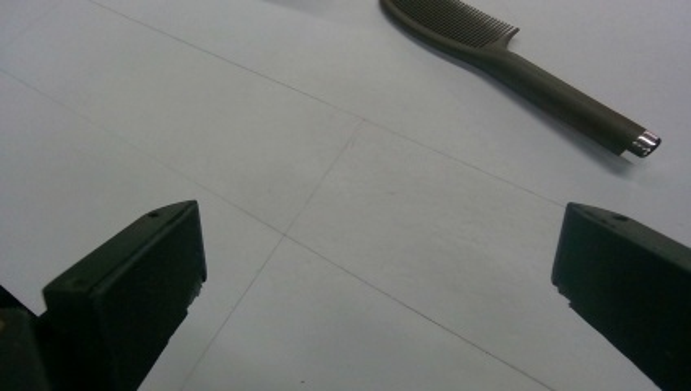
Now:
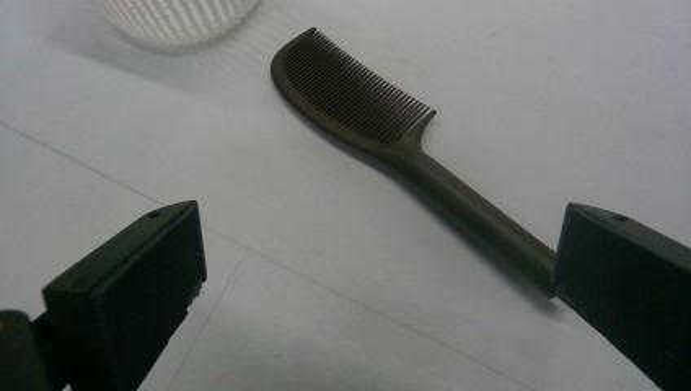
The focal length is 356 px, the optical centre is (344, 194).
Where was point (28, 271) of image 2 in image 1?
[182, 129]
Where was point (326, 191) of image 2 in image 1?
[427, 82]
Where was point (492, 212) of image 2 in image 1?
[572, 90]
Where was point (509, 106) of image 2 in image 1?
[579, 29]
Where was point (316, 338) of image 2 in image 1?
[421, 183]
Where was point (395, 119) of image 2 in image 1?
[484, 33]
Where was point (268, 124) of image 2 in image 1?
[377, 36]
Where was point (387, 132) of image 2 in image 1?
[478, 41]
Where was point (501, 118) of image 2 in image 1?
[572, 37]
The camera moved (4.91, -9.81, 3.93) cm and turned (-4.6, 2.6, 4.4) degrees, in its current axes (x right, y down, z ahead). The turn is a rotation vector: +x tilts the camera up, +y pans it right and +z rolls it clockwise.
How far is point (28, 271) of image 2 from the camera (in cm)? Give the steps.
In image 1: (182, 129)
Lens distortion: small
Without the rotation = (182, 129) rotated by (4.6, -2.6, -4.4) degrees = (153, 111)
Parallax in y = 111 - 271 = -160 px
Pixels from centre = 111 - 194 = -83 px
Depth = (focal length * move down - pixels from centre * move ahead) / parallax = (356 * (-9.81) - (-83) * 3.93) / (-160) = (-3492.36 - (-326.19)) / (-160) = -3166.17 / (-160) = 19.8 cm
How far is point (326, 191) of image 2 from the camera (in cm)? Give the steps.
In image 1: (427, 82)
Lens distortion: small
Without the rotation = (427, 82) rotated by (4.6, -2.6, -4.4) degrees = (402, 45)
Parallax in y = 45 - 191 = -146 px
Pixels from centre = 45 - 194 = -149 px
Depth = (focal length * move down - pixels from centre * move ahead) / parallax = (356 * (-9.81) - (-149) * 3.93) / (-146) = (-3492.36 - (-585.57)) / (-146) = -2906.79 / (-146) = 19.9 cm
